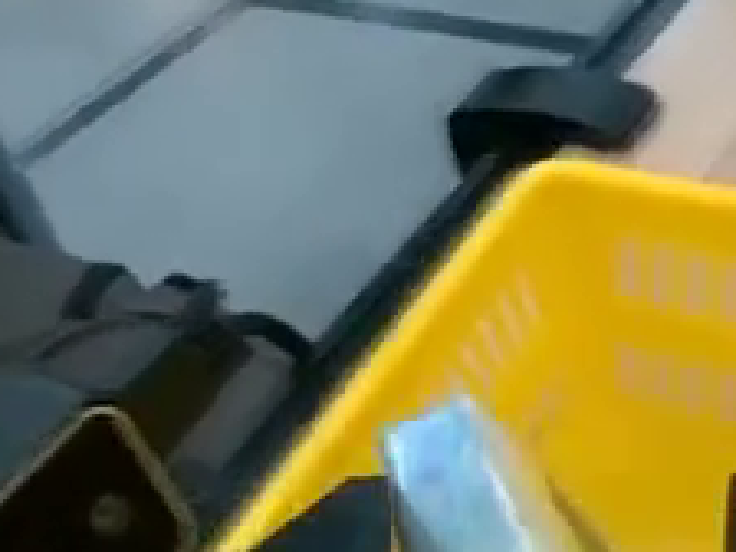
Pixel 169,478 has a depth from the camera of 8.1 inches.
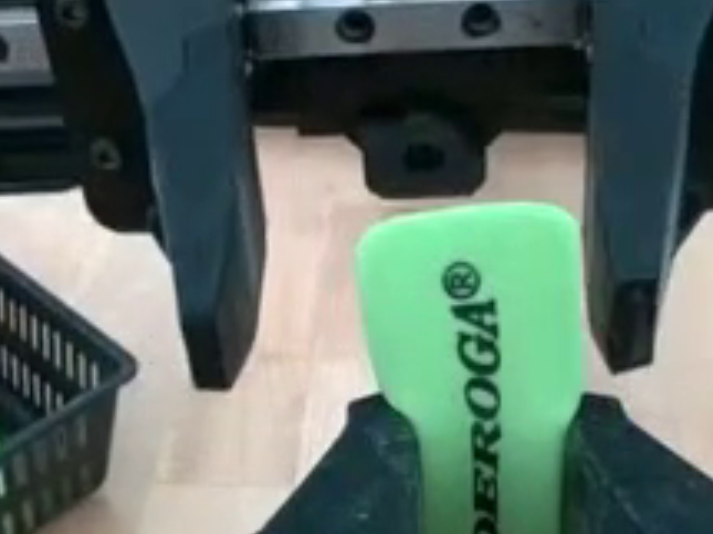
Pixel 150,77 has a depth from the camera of 5.8 inches.
